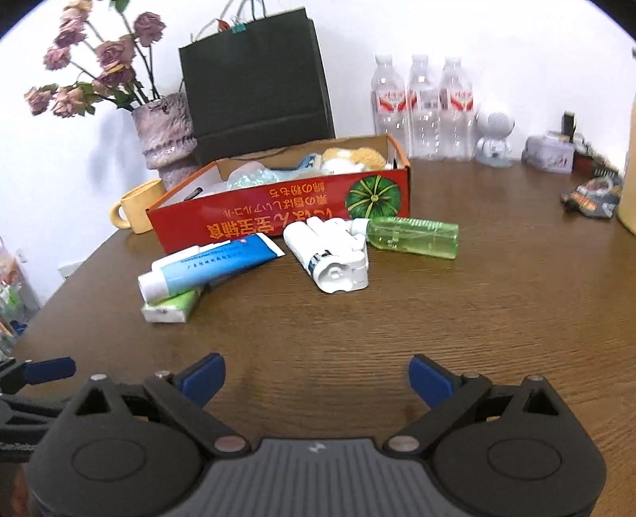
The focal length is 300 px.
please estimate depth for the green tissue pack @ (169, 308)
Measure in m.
0.240 meters

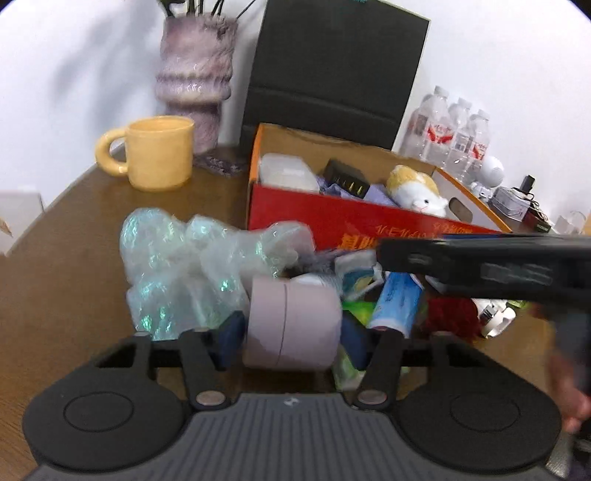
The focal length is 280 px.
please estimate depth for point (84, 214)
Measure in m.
0.248 meters

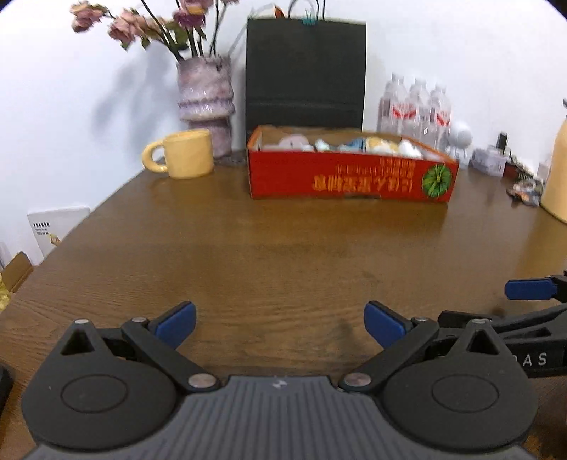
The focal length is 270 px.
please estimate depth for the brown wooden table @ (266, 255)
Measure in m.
0.253 meters

